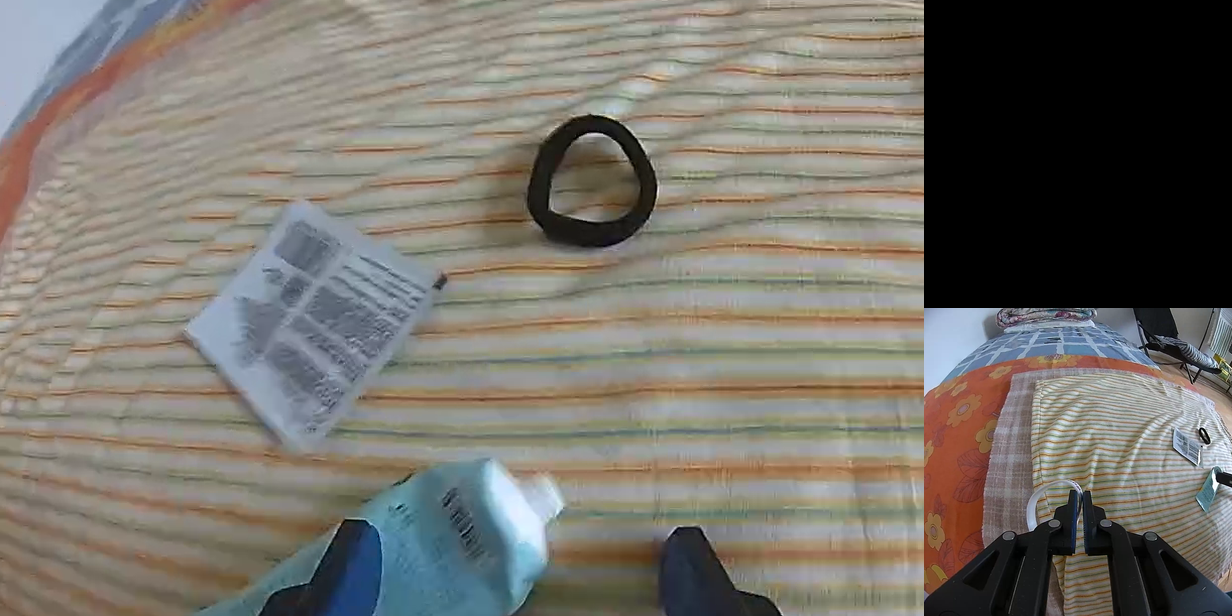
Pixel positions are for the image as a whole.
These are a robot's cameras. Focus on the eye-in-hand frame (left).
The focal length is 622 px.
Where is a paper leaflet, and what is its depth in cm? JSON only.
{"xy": [316, 326], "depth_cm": 17.0}
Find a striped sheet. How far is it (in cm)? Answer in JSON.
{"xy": [861, 376], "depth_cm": 12.1}
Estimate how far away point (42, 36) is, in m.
0.722
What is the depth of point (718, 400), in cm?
12.9
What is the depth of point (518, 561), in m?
0.111
